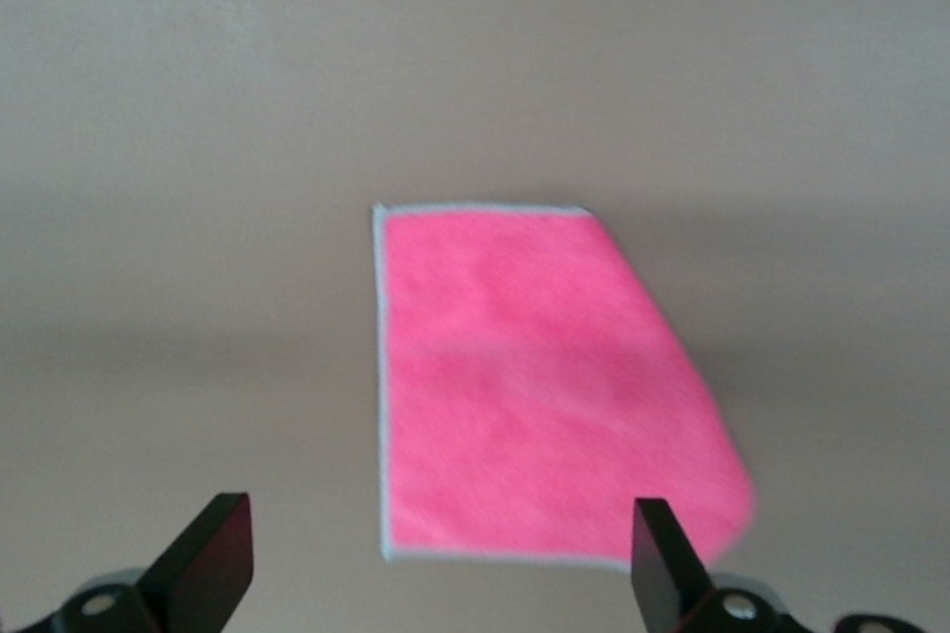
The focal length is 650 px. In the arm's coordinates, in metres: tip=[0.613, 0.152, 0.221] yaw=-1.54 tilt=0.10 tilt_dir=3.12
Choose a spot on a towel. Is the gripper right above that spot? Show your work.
Towel: at (530, 382)
Going straight down, the gripper lands at: (471, 295)
Gap right in the image ≈ 0.034 m
Gap up in the image ≈ -0.055 m
Image right, in the arm's axes = (cos(yaw), sin(yaw)) = (cos(-1.54), sin(-1.54)) = (0.031, -1.000)
Image up, in the arm's axes = (-sin(yaw), cos(yaw)) = (1.000, 0.031)
Move = gap right × image right + gap up × image up = 0.034 × (0.031, -1.000) + (-0.055) × (1.000, 0.031) = (-0.054, -0.036) m
New position = tip + move = (0.613, 0.152) + (-0.054, -0.036) = (0.559, 0.116) m
Distance to move = √((-0.054)² + (-0.036)²) = 0.065 m
Lined up (within 0.02 m)? 0.065 ≥ 0.02, so no
